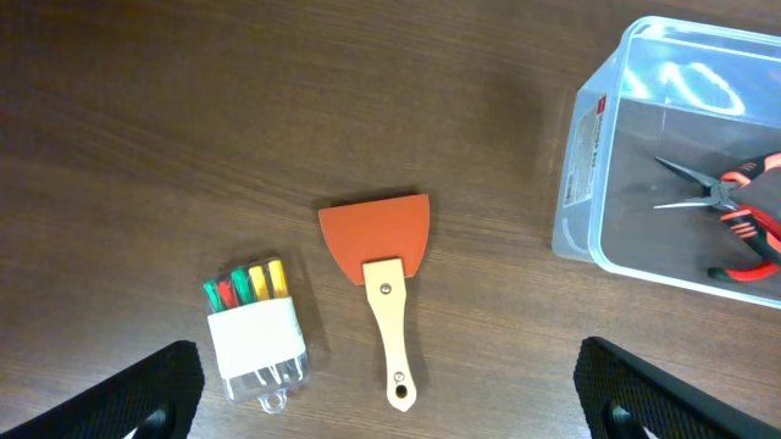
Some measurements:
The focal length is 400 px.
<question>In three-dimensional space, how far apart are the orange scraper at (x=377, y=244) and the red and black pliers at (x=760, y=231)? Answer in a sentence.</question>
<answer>The Euclidean distance from the orange scraper at (x=377, y=244) to the red and black pliers at (x=760, y=231) measures 33.6 centimeters.</answer>
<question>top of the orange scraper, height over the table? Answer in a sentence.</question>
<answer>Measured up from the table, the highest point of the orange scraper is at 1.7 centimeters.</answer>
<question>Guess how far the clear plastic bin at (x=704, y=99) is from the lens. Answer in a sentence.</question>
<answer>In this image, the depth of the clear plastic bin at (x=704, y=99) is roughly 35.6 centimeters.</answer>
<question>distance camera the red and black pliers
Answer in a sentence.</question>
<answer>The camera is separated from the red and black pliers by 34.4 centimeters.</answer>
